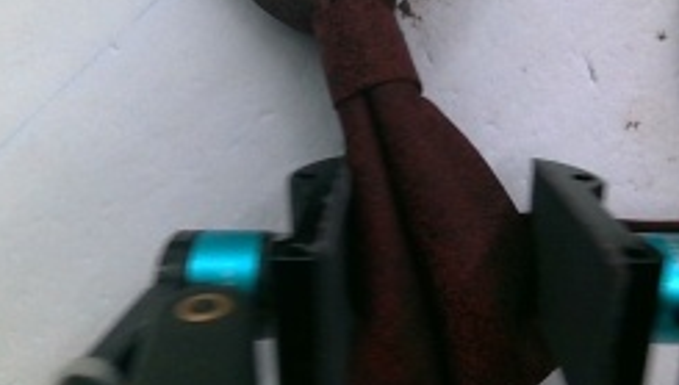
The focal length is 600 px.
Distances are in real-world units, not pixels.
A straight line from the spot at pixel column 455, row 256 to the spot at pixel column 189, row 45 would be 2.8 inches long.
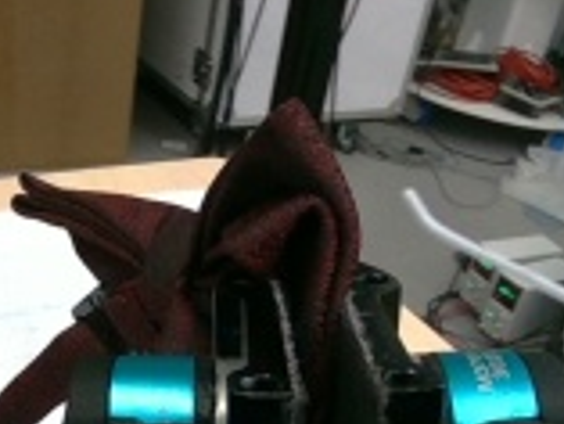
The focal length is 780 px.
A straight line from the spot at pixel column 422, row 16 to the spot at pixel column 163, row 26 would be 34.8 inches long.
